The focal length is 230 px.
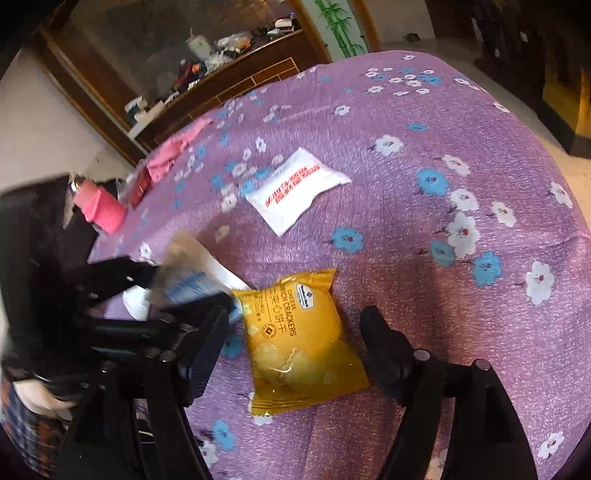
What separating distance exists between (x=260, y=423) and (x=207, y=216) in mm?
212

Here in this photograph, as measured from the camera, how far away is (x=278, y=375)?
10.2cm

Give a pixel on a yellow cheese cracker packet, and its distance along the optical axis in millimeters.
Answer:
[299,340], 107 millimeters

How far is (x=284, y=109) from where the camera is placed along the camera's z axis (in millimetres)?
316

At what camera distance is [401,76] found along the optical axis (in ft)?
0.810

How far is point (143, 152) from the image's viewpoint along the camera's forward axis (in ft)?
4.510

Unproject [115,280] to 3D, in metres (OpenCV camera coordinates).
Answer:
(-0.137, 0.024, 0.133)

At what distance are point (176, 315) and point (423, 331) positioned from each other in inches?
5.54

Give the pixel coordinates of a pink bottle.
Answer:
(100, 203)

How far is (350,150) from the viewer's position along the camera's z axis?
0.594 ft

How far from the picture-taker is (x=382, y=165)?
0.514ft

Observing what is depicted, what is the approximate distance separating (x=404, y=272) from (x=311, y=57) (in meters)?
1.051

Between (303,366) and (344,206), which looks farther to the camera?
(344,206)

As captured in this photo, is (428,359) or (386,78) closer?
(428,359)

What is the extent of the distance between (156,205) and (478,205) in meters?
0.439

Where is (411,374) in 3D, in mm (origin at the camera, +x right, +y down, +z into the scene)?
(41, 44, 63)

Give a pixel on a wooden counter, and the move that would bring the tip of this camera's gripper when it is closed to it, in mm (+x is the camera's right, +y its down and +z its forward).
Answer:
(229, 85), offset (-308, -804, 705)

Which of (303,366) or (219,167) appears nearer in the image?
(303,366)

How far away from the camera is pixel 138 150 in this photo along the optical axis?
1.335 meters

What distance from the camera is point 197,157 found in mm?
366
